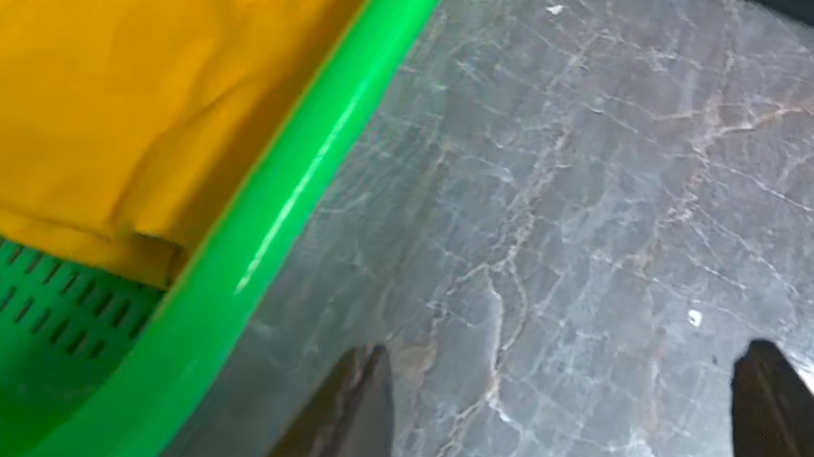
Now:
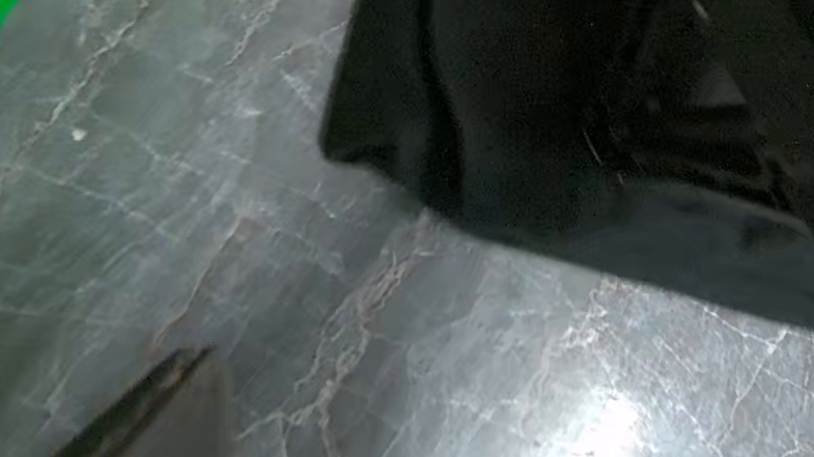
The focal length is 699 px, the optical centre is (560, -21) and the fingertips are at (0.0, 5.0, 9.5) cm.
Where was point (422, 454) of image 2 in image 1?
[579, 288]
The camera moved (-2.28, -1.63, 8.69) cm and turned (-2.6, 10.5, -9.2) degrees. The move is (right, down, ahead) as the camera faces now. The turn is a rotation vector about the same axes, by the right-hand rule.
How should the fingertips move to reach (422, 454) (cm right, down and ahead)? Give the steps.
Same point in image 1: (579, 288)
Lens distortion: small
Corrected for the turn = (579, 288) rotated by (2.6, -10.5, 9.2) degrees = (404, 245)
Shift in y = 245 − 454 = -209 px
Pixels from centre = 245 − (-21) = 266 px
Depth = (focal length × move down − pixels from centre × move ahead) ÷ shift = (699 × (-1.63) − 266 × 8.69) ÷ (-209) = (-1139.37 − 2311.54) ÷ (-209) = -3450.91 ÷ (-209) = 16.5 cm
Right of the camera ≈ -3.3 cm
Down from the camera ≈ 10.5 cm
Offset = (right, down, depth) − fingertips = (-3.3, 10.5, 16.5) − (0.0, 5.0, 9.5) = (-3.3, 5.5, 7.0) cm
If I closed now, would that point be between the fingertips? no
